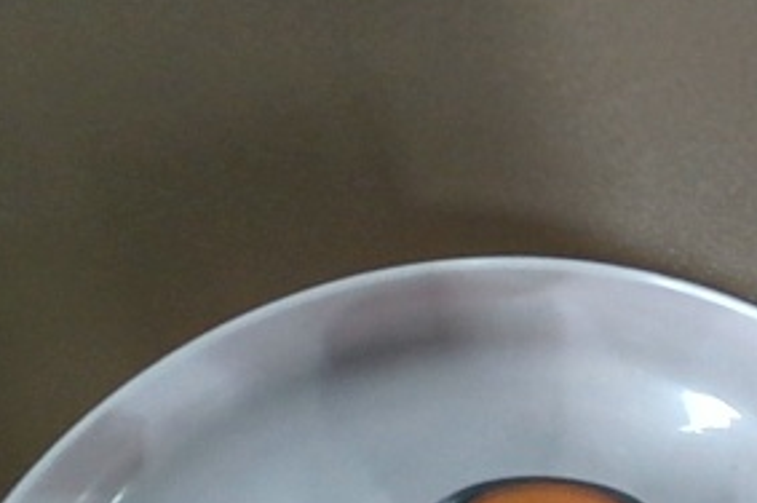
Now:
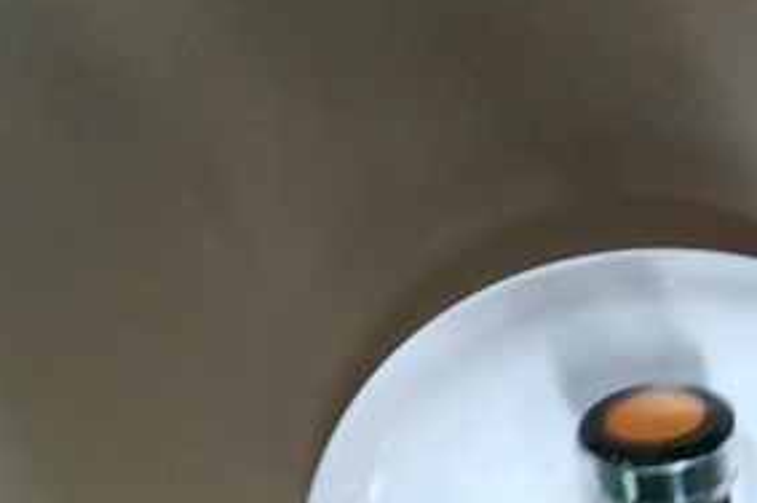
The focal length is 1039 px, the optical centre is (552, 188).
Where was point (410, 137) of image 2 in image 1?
[219, 62]
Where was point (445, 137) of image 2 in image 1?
[273, 70]
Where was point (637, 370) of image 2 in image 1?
[507, 456]
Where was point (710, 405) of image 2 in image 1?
out of view
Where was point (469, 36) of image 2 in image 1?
out of view
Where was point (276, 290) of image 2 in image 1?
out of view
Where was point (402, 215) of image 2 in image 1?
[181, 176]
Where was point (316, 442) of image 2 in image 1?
out of view
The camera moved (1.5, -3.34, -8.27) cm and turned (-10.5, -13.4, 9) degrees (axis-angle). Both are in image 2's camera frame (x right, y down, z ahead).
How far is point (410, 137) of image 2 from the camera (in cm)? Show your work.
Same point in image 1: (219, 62)
Lens distortion: small
Without the rotation = (219, 62) rotated by (10.5, 13.4, -9) degrees = (435, -92)
Disparity in y = -92 - 137 = -229 px
Pixels from centre = -92 - 188 = -280 px
Depth = (focal length · move down - pixels from centre · move ahead) / disparity = (1039 · (-3.34) - (-280) · (-8.27)) / (-229) = (-3470.26 - 2315.6) / (-229) = -5785.86 / (-229) = 25.3 cm
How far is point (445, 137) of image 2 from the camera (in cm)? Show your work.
Same point in image 1: (273, 70)
Lens distortion: small
Without the rotation = (273, 70) rotated by (10.5, 13.4, -9) degrees = (487, -94)
Disparity in y = -94 - 137 = -231 px
Pixels from centre = -94 - 188 = -282 px
Depth = (focal length · move down - pixels from centre · move ahead) / disparity = (1039 · (-3.34) - (-282) · (-8.27)) / (-231) = (-3470.26 - 2332.14) / (-231) = -5802.4 / (-231) = 25.1 cm
